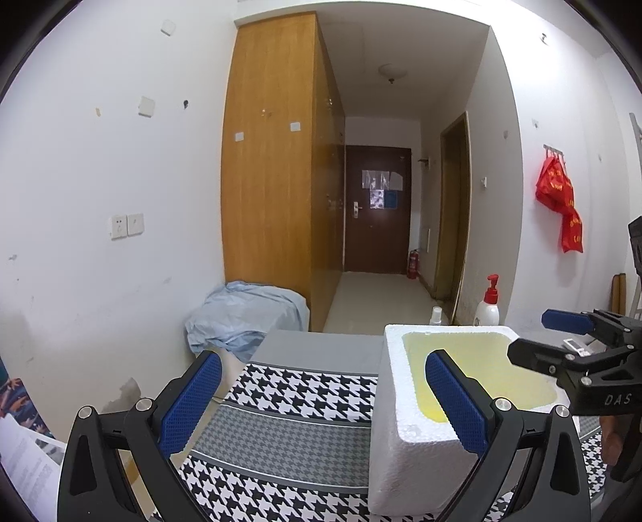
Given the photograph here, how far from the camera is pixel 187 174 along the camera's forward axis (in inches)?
42.11

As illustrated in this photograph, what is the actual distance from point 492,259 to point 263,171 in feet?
5.416

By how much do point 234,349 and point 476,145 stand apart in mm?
2282

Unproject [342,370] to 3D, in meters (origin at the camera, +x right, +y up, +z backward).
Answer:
(0.038, -0.176, -0.452)

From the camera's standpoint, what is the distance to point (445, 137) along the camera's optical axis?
7.289 ft

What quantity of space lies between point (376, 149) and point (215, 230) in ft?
10.116

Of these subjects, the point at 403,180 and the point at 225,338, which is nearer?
the point at 225,338

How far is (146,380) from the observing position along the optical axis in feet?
2.745

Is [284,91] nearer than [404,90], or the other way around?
[284,91]

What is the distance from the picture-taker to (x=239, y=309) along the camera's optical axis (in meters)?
1.270

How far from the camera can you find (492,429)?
2.15 inches

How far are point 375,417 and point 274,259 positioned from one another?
130.6cm

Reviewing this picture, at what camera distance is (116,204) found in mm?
663

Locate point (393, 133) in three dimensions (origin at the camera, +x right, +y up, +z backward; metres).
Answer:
(1.129, 2.330, -3.332)

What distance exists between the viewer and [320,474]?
234mm

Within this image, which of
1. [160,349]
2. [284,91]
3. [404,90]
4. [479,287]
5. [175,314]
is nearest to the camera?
[160,349]

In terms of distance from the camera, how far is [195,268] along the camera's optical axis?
48.93 inches

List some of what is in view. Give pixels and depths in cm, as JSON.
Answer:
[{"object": "tall wooden wardrobe", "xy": [277, 169], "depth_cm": 133.2}, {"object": "dark entry door", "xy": [377, 209], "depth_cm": 371.4}]
